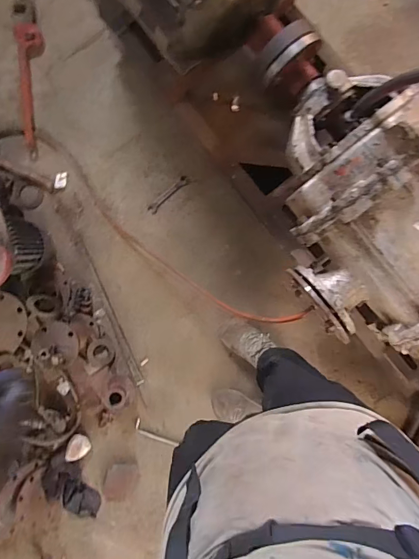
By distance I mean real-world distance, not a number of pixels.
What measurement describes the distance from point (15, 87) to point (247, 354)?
4.258 ft

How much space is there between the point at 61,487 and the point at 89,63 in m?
1.503

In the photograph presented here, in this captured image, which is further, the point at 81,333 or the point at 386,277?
the point at 81,333

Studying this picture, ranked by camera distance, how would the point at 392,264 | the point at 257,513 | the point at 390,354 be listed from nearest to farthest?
1. the point at 257,513
2. the point at 392,264
3. the point at 390,354

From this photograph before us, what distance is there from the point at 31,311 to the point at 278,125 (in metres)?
1.066

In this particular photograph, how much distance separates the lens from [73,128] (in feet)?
4.522

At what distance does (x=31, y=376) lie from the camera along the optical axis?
1.401 meters

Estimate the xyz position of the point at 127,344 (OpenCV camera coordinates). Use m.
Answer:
(-0.294, 0.222, 1.419)

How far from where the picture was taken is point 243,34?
102.1 cm

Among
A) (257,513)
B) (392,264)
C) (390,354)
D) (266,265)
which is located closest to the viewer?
(257,513)

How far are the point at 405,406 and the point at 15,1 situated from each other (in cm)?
200.7

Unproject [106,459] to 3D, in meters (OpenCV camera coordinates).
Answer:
(-0.361, 0.619, 1.432)

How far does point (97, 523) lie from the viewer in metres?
1.458

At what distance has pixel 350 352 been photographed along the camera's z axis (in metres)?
1.358

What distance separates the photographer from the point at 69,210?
1395 millimetres

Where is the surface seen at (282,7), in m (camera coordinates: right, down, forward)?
(0.233, -0.870, 1.173)

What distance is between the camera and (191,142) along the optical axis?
52.72 inches

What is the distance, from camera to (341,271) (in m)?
0.943

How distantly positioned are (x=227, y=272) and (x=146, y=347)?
393mm

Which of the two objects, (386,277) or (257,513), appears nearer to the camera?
(257,513)

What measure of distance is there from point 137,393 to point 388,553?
3.826 feet

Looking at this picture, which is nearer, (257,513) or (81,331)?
(257,513)

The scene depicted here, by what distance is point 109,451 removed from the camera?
4.676ft
